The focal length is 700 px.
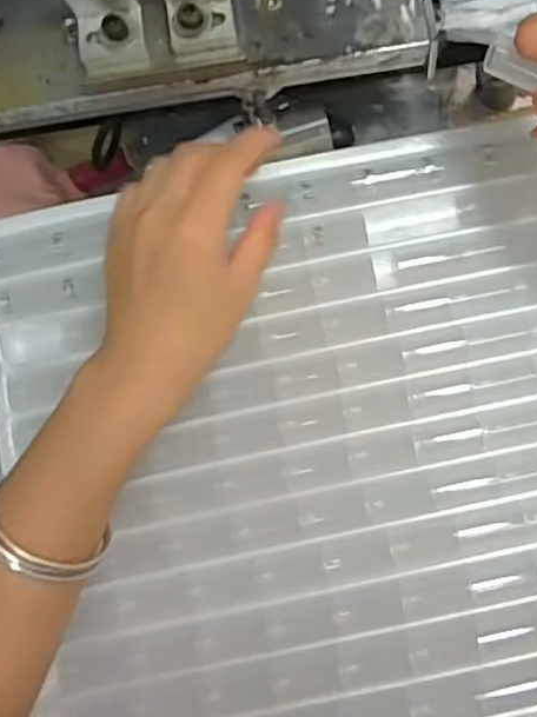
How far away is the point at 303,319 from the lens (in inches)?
16.37

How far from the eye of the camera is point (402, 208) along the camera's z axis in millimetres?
419

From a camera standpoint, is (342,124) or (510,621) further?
(342,124)

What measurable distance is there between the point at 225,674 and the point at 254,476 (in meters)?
0.106

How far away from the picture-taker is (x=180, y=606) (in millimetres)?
406

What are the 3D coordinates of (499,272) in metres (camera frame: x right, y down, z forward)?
(0.141, -0.052, 0.404)

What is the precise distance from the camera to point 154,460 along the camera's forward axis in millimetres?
414

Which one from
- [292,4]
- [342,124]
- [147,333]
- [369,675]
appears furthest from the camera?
[342,124]

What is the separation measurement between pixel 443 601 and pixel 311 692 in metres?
0.087

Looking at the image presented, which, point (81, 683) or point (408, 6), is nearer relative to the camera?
point (408, 6)

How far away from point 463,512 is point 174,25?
29.3cm

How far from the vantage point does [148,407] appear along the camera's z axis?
32.3 cm

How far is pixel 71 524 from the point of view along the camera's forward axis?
0.327 meters

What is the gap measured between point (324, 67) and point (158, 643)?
322mm

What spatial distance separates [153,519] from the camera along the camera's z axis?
411 mm

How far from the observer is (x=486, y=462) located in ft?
1.274

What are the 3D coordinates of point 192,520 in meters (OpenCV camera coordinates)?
(-0.040, 0.091, 0.409)

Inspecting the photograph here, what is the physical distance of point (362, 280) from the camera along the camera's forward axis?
42.1cm

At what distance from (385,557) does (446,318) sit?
0.462ft

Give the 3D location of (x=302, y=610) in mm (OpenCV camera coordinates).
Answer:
(21, 139, 395)

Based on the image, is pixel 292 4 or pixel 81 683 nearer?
pixel 292 4

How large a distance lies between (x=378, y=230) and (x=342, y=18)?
0.126 meters

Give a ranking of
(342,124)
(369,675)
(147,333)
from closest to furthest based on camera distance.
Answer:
(147,333), (369,675), (342,124)
